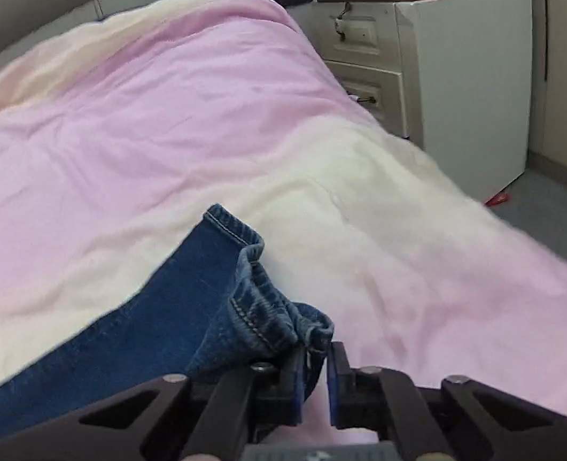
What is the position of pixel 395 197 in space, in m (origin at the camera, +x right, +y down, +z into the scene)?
(0.091, -0.028, 0.318)

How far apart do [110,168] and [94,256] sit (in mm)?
123

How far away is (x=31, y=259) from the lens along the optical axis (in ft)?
1.156

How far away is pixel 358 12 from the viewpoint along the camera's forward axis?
0.828 m

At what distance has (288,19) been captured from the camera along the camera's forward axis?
559 mm

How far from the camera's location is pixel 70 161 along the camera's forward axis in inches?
17.27

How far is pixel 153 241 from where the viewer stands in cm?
33.8

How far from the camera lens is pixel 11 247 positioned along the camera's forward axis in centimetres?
36.8

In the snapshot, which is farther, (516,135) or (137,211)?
(516,135)

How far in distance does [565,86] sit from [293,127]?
1.106 m

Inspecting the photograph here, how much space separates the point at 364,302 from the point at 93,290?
0.225 meters

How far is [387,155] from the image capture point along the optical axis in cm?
35.0

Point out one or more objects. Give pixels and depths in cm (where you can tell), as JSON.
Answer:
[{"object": "nightstand", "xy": [458, 55], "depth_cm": 82.7}, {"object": "leg hems", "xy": [270, 306]}]

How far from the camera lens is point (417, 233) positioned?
0.286 meters

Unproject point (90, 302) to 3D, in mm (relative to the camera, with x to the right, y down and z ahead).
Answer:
(-162, 58, 302)

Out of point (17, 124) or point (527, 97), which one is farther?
point (527, 97)

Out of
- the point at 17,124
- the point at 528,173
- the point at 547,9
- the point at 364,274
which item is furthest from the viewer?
the point at 528,173

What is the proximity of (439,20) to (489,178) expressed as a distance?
576 mm
